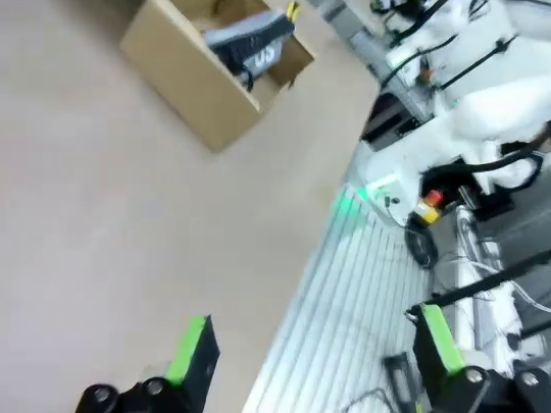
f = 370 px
Of pixel (83,341) and pixel (286,100), the one with the larger depth is pixel (286,100).
The camera is separated from pixel (456,214) by 110.0 cm.
The z-distance from the camera to pixel (199,193) is 38.9 cm.
Checking pixel (101,362) against pixel (151,121), the one with less depth is pixel (101,362).
From the lens, pixel (283,296) is about 40.4 cm away.
The estimated distance from pixel (456,214) to pixel (151,121) is 102.4 cm.
